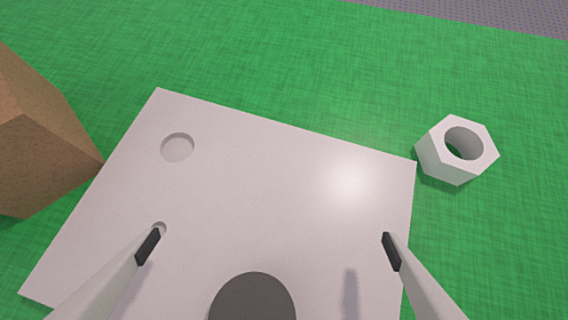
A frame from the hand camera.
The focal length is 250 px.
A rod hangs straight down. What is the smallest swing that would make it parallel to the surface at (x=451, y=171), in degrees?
1
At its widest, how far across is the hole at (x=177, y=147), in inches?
0.9
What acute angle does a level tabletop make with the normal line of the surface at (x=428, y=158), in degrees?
0
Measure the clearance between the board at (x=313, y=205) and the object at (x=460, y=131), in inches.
0.3
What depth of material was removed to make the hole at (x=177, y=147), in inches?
0.2
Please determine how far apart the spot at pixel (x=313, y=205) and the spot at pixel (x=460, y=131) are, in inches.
4.4
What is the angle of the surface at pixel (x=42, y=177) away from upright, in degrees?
0
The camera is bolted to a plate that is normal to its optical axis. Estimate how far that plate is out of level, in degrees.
24
